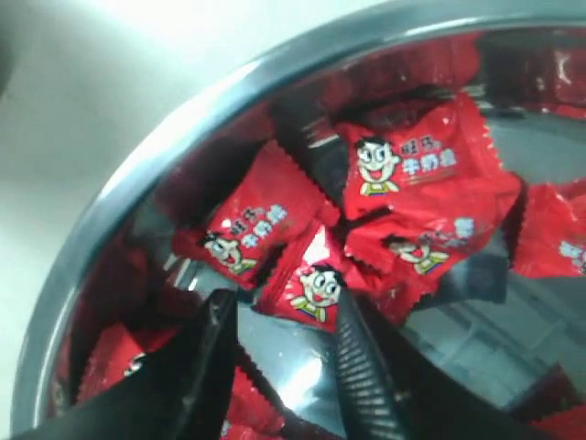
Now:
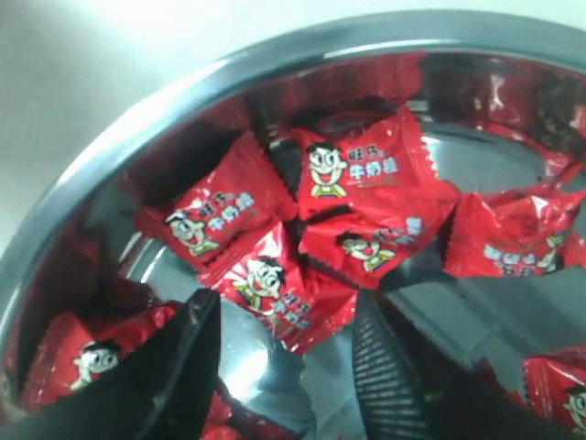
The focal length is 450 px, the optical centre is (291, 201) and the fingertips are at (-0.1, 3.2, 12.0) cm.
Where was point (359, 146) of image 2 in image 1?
[412, 138]
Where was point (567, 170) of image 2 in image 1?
out of view
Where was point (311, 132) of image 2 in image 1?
[359, 126]
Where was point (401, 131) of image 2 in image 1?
[459, 119]
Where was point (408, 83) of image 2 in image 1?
[465, 67]
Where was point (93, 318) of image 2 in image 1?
[143, 331]
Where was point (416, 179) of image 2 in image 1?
[477, 171]
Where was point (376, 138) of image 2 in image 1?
[432, 128]
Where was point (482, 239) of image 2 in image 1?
[556, 235]
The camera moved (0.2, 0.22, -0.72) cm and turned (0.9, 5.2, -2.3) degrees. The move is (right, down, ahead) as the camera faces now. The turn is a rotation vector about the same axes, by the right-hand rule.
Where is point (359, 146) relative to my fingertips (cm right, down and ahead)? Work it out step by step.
In image 1: (412, 138)
Lens distortion: small
Without the rotation = (412, 138) rotated by (-0.9, -5.2, 2.3) degrees = (371, 150)
Disparity in x = 371 - 359 = 12 px
Pixels from centre = 371 - 291 = 80 px
Depth = (focal length · move right - pixels from centre · move ahead) / disparity = (450 · 0.2 - 80 · (-0.72)) / 12 = (90 - (-57.6)) / 12 = 147.6 / 12 = 12.3 cm
Right of the camera = (x - centre x) · depth / focal length = (359 - 291) · 12.3 / 450 = 1.9 cm
Down from the camera = (y - centre y) · depth / focal length = (146 - 201) · 12.3 / 450 = -1.5 cm
Offset = (right, down, depth) - fingertips = (1.9, -1.5, 12.3) - (-0.1, 3.2, 12.0) = (2.0, -4.7, 0.3) cm
If I closed now, would that point be between the fingertips? no
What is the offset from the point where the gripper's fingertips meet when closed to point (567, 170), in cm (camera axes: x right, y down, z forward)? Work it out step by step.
In image 1: out of view, so can't triangulate
Depth ≈ 12.9 cm
Right of the camera = (x - centre x) · depth / focal length = (567 - 291) · 12.9 / 450 = 7.9 cm
Down from the camera = (y - centre y) · depth / focal length = (170 - 201) · 12.9 / 450 = -0.9 cm
Offset = (right, down, depth) - fingertips = (7.9, -0.9, 12.9) - (-0.1, 3.2, 12.0) = (8.0, -4.1, 0.9) cm
If I closed now, would that point be between the fingertips? no
